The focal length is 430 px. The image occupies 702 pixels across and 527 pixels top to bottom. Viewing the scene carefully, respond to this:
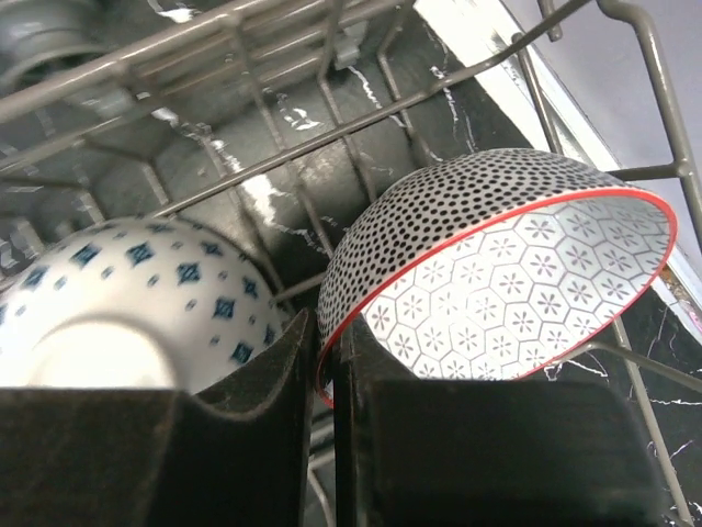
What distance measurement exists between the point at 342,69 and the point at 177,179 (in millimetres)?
90

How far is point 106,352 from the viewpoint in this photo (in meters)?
0.135

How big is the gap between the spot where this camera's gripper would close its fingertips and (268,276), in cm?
6.4

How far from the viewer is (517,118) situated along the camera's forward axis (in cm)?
21.1

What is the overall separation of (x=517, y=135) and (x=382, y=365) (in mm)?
165

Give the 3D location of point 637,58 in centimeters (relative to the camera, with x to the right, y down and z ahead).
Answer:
(13.9, -10.1, 20.7)

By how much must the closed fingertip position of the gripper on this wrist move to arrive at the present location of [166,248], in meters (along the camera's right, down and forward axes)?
(-0.061, -0.024, 0.012)

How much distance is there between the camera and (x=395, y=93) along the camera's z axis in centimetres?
20.0

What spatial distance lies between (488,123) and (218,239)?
13.8cm

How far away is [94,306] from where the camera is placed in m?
0.139

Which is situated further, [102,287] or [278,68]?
[278,68]

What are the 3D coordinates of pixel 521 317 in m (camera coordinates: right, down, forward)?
(0.068, 0.020, 0.172)

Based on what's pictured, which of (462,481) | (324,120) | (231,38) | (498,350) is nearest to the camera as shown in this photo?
(462,481)

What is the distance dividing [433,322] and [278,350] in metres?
0.094

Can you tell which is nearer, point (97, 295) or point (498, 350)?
point (97, 295)

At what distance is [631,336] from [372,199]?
16.3cm

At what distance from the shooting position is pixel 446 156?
8.18 inches

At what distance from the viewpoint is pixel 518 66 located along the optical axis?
212 millimetres

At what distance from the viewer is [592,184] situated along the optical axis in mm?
107

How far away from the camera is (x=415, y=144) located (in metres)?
0.205

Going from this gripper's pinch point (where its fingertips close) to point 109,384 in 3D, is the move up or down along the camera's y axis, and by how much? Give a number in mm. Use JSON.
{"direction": "down", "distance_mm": 20}

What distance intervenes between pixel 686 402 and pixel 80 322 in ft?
1.000

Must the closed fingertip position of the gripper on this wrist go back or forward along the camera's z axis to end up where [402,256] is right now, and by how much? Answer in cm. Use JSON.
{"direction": "back", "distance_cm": 4.4}

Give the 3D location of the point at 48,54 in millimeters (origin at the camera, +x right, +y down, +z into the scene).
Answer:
(-127, -89, 179)

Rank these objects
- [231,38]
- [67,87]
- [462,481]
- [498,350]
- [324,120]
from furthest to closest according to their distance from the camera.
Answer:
[324,120] > [498,350] > [231,38] > [67,87] > [462,481]

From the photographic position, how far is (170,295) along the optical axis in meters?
0.151

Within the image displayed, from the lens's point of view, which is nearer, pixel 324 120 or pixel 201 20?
pixel 201 20
